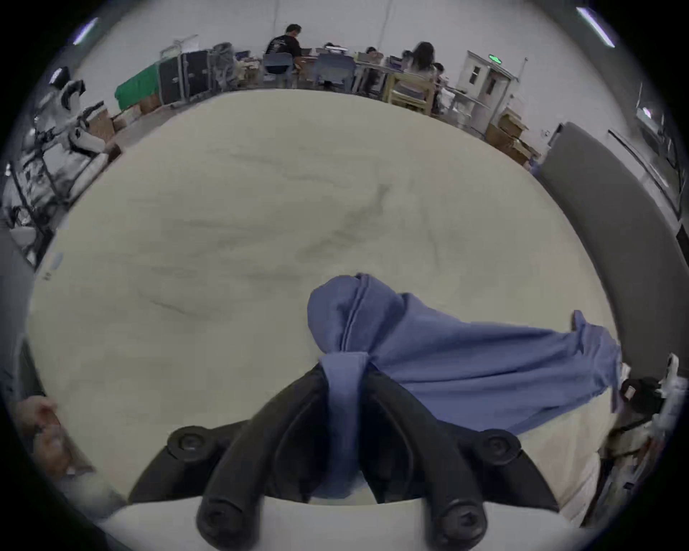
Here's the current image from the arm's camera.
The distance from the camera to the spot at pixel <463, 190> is 37.1 cm.
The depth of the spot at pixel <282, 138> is 37.5 cm.
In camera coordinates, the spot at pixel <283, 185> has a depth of 28.4 cm.
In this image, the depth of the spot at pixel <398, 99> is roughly 180.5 cm.
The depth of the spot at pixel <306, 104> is 57.7 cm.
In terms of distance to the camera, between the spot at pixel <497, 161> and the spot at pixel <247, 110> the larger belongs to the spot at pixel <497, 161>.
